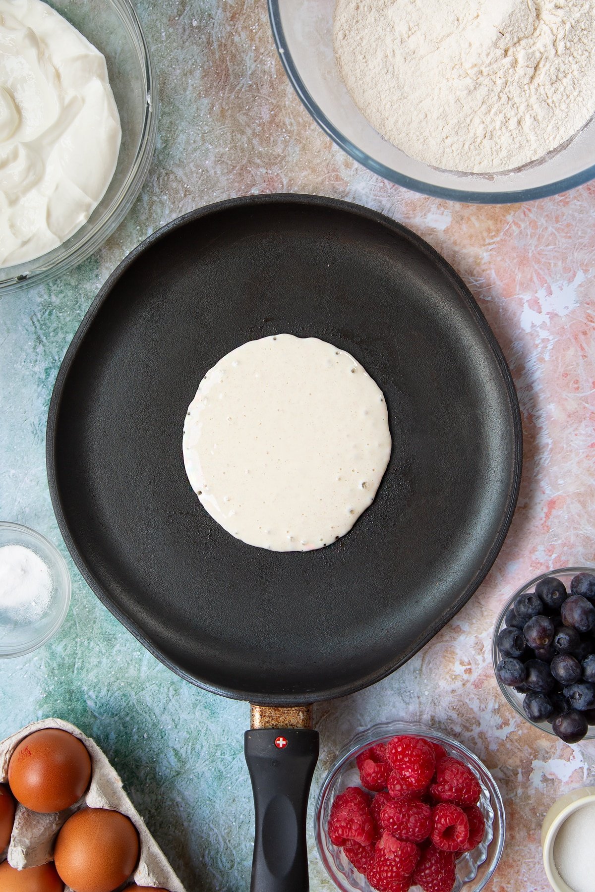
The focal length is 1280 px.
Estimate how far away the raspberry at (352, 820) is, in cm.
66.6
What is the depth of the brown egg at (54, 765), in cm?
68.0
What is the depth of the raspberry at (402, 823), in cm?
65.3
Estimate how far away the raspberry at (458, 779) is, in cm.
66.4
